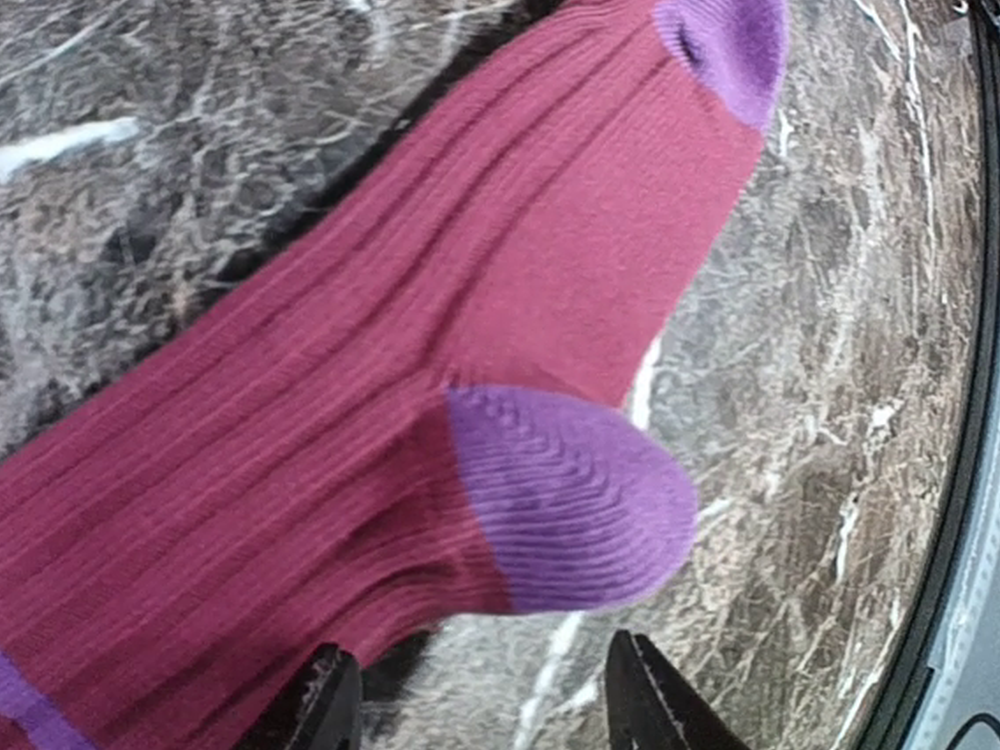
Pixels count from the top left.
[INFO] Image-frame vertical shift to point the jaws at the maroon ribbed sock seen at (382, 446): up
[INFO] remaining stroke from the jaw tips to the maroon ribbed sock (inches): 1.0
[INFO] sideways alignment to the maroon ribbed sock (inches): left by 0.7
